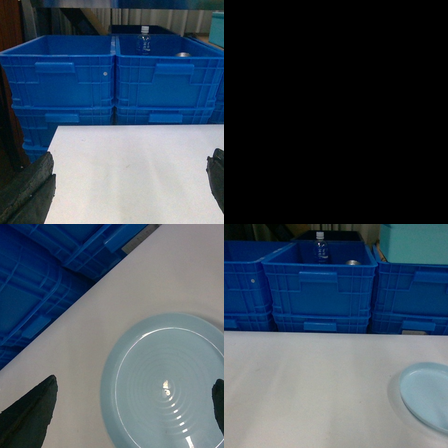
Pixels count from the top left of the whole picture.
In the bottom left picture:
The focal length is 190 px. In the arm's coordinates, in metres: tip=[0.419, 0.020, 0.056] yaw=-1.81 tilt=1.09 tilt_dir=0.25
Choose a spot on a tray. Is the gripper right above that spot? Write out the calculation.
Tray: at (175, 383)
Going straight down, the gripper lands at: (213, 398)
Offset right in the image ~ -0.040 m
Offset up in the image ~ 0.019 m
Image right, in the arm's axes = (cos(yaw), sin(yaw)) = (cos(-1.81), sin(-1.81)) = (-0.237, -0.972)
Image up, in the arm's axes = (-sin(yaw), cos(yaw)) = (0.972, -0.237)
Move = offset right * image right + offset up * image up = -0.040 * (-0.237, -0.972) + 0.019 * (0.972, -0.237) = (0.028, 0.034) m
Goal = tip + move = (0.419, 0.020) + (0.028, 0.034) = (0.447, 0.054) m
Distance to move = sqrt(0.028**2 + 0.034**2) = 0.044 m
Lined up (within 0.02 m)? 0.044 >= 0.02, so no
